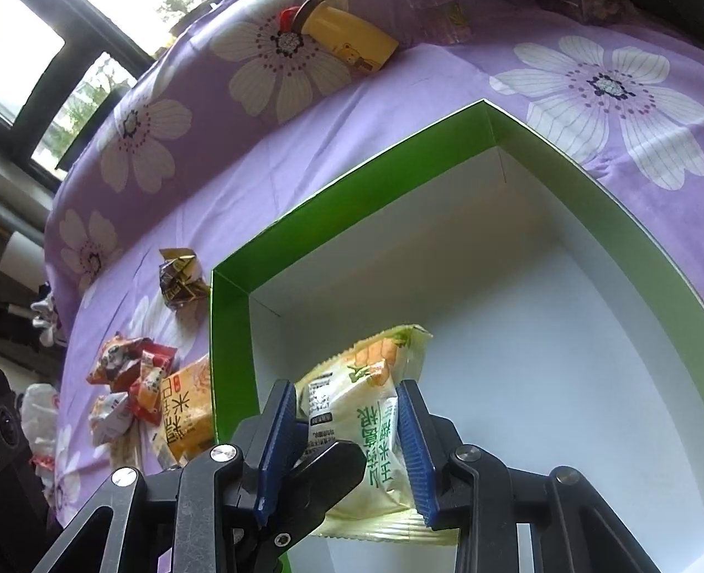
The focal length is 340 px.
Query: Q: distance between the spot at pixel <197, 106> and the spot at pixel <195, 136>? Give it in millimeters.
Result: They're about 50 millimeters apart.
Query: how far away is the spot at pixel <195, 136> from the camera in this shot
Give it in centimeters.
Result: Roughly 47.0 centimeters.
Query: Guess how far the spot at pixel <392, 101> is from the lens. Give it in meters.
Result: 0.322 meters.
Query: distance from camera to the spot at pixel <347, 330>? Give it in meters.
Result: I'd estimate 0.218 meters.
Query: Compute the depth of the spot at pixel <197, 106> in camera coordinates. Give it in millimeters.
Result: About 443 millimeters from the camera.
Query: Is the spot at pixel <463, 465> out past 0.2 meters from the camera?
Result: Nope.
